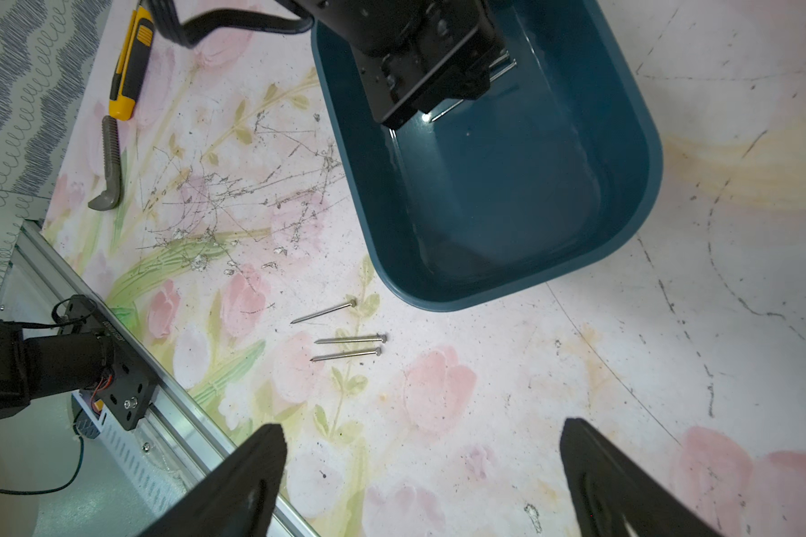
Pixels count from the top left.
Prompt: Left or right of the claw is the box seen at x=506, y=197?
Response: Hmm, right.

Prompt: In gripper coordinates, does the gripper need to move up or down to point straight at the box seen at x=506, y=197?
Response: Move the gripper up.

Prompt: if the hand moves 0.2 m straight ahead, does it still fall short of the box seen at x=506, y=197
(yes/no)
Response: no

